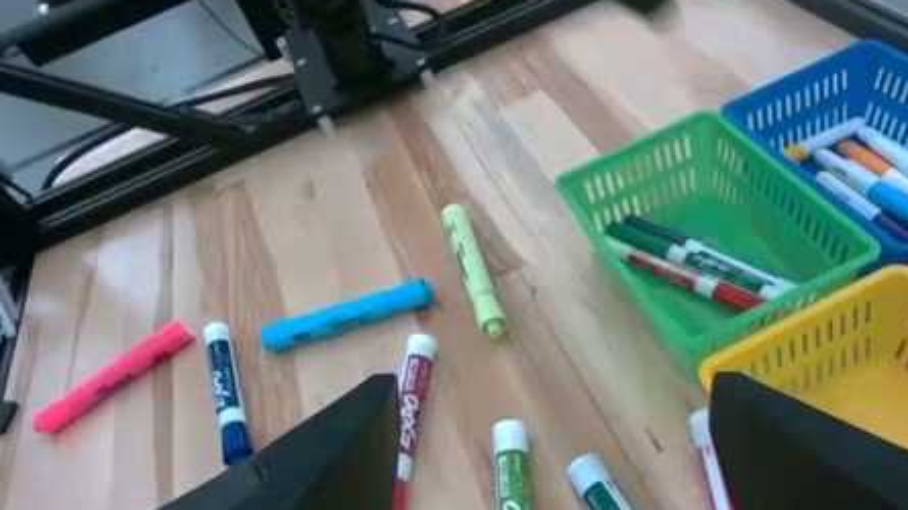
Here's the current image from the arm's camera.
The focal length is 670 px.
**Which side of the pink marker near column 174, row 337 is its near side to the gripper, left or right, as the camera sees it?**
right

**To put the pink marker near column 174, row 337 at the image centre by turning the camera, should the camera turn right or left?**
left

